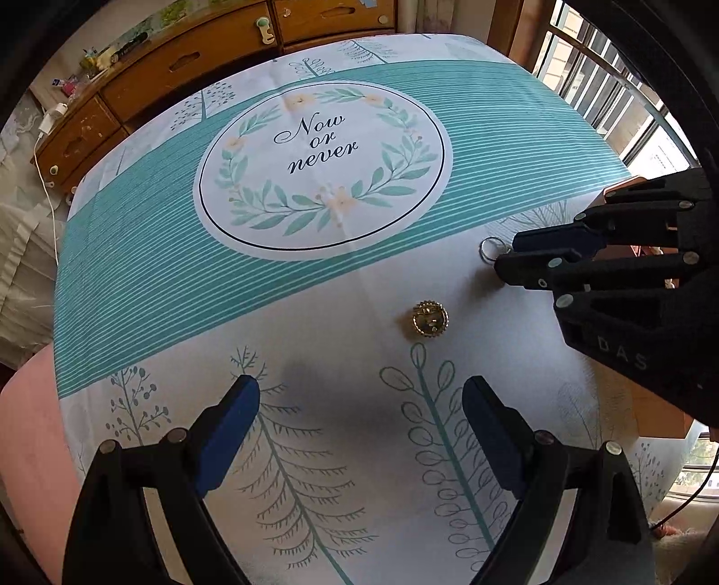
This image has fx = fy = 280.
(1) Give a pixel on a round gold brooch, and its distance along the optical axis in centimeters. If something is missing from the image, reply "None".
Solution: (430, 319), 13.7 centimeters
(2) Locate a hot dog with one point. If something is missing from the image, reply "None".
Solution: None
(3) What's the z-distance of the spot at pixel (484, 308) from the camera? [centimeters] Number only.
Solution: 14.1
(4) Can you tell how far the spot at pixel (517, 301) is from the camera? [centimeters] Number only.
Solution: 14.1
